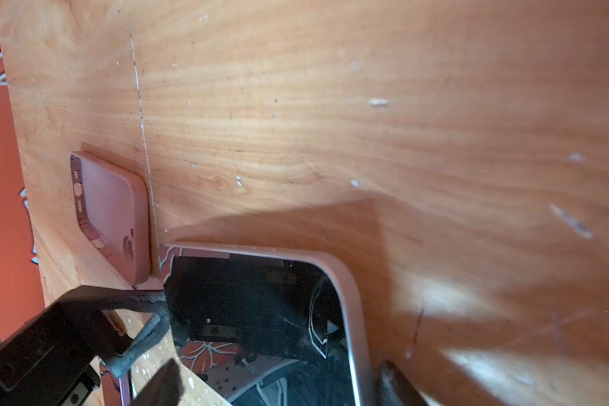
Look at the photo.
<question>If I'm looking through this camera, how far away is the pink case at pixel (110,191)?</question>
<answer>Approx. 258 mm.</answer>
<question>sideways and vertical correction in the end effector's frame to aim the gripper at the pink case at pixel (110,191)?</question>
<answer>133 mm left, then 23 mm down.</answer>
